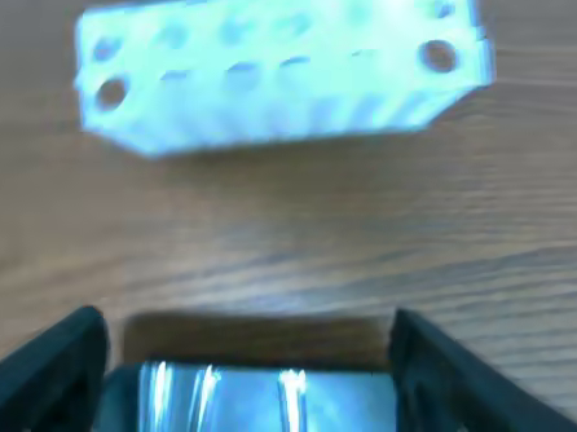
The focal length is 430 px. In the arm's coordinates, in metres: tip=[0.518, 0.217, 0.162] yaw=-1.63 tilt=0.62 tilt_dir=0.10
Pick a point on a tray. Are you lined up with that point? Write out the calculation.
Tray: pixel (251, 401)
Spot straight below the gripper: (278, 284)
Error right in the image: about -0.016 m
Error up in the image: about -0.073 m
Image right, in the arm's axes = (cos(yaw), sin(yaw)) = (cos(-1.63), sin(-1.63)) = (-0.059, -0.998)
Image up, in the arm's axes = (-sin(yaw), cos(yaw)) = (0.998, -0.059)
Move = error right * image right + error up * image up = -0.016 * (-0.059, -0.998) + (-0.073) * (0.998, -0.059) = (-0.072, 0.020) m
Goal = tip + move = (0.518, 0.217) + (-0.072, 0.020) = (0.446, 0.237) m
Distance to move = sqrt((-0.072)^2 + 0.020^2) = 0.075 m
Lined up (within 0.02 m)? 0.075 >= 0.02, so no
